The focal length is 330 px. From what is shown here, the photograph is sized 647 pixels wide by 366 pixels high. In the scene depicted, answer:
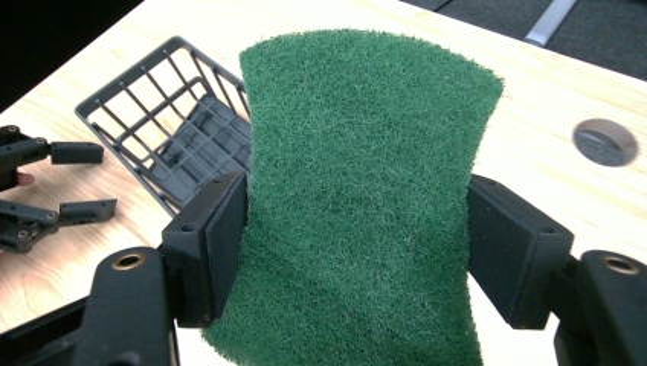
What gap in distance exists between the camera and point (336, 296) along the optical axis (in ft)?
0.285

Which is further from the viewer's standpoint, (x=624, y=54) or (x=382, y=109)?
(x=624, y=54)

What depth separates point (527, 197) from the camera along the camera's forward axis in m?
0.269

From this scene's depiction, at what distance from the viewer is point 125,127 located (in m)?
0.255

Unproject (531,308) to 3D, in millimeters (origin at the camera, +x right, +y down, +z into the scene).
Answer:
(46, 28, 73)

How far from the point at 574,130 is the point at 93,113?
478 mm

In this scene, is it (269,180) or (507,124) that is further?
(507,124)

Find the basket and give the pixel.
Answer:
[171,121]

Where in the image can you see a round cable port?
(605,142)

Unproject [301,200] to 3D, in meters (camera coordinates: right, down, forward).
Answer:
(-0.005, 0.004, 0.088)

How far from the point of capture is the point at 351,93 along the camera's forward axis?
0.086 metres

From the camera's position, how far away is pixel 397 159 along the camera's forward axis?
8.6cm

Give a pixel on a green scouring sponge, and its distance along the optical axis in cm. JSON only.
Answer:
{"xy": [359, 189], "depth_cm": 8.7}

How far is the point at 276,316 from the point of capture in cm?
8.9

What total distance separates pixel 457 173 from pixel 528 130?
262mm

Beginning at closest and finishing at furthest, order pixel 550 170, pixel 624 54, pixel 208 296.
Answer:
pixel 208 296 < pixel 550 170 < pixel 624 54

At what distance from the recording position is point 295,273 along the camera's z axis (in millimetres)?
88

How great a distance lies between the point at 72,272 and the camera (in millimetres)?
280

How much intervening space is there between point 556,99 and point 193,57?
32.2 cm

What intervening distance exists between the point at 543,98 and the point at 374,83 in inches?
11.92
